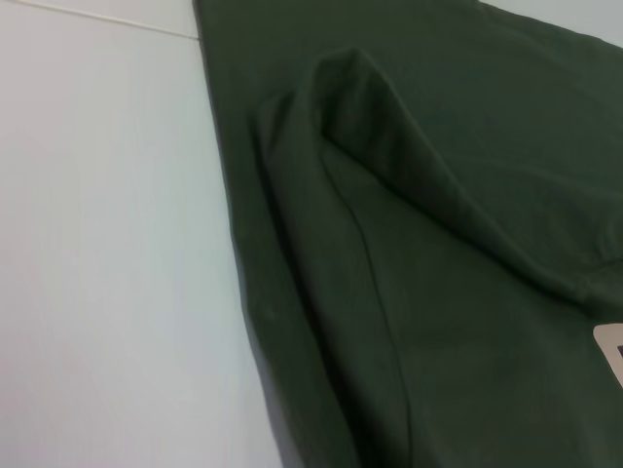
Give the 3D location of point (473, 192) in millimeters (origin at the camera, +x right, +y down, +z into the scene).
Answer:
(95, -25, 335)

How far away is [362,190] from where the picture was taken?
0.298 m

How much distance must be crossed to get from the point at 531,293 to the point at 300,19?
206mm

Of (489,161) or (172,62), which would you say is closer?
(172,62)

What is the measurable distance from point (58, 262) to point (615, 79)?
48.1 cm

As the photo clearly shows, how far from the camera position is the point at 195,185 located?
25.5cm

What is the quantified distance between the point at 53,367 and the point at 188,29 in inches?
7.64

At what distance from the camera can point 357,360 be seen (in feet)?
0.783

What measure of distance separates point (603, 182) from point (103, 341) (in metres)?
0.340

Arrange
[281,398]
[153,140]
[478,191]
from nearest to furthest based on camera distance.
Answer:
[281,398] < [153,140] < [478,191]

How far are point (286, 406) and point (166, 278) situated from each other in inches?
2.55

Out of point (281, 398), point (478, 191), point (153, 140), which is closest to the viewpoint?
point (281, 398)

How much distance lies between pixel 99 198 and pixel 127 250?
0.025 meters

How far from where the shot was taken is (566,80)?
46.5cm

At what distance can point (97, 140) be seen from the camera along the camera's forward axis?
0.810 ft

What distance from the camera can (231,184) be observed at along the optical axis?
0.262 m

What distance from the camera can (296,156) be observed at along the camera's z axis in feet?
0.938

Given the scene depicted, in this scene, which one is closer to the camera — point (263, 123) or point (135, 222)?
point (135, 222)

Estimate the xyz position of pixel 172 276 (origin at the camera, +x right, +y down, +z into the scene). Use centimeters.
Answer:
(-5.0, 1.5, 22.5)

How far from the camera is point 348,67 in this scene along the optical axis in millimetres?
304

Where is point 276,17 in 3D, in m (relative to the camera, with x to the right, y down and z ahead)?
(-0.016, -0.130, 0.350)

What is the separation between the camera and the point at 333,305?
249 millimetres

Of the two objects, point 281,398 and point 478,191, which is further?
point 478,191
